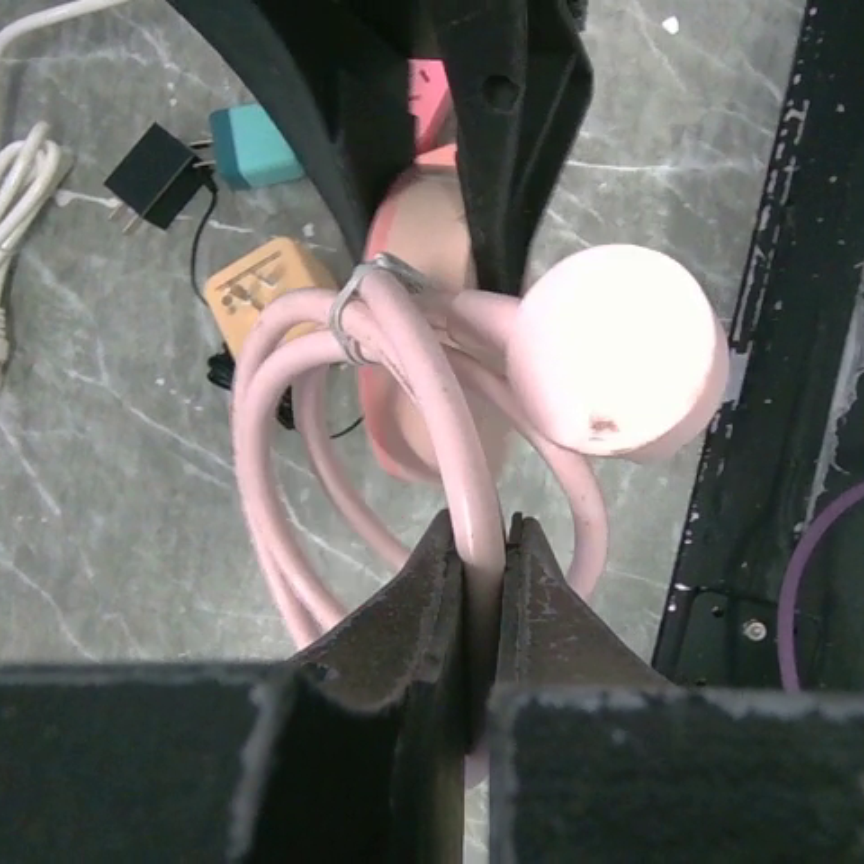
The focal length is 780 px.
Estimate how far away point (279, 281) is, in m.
0.40
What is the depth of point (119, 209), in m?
0.47
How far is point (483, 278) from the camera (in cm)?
21.2
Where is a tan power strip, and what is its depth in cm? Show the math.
Position in the image: (279, 269)
Edges: (216, 322), (311, 255)
Apparent size = sqrt((311 - 216)^2 + (322 - 255)^2) = 116 px
Physical size: about 6.1 cm
Distance from the camera = focal length * physical size / apparent size = 780 * 6.1 / 116 = 41.0 cm
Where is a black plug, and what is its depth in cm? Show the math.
Position in the image: (157, 179)
Edges: (127, 208), (189, 145)
Apparent size = sqrt((189 - 127)^2 + (208 - 145)^2) = 88 px
Physical size: about 5.1 cm
Distance from the camera = focal length * physical size / apparent size = 780 * 5.1 / 88 = 45.2 cm
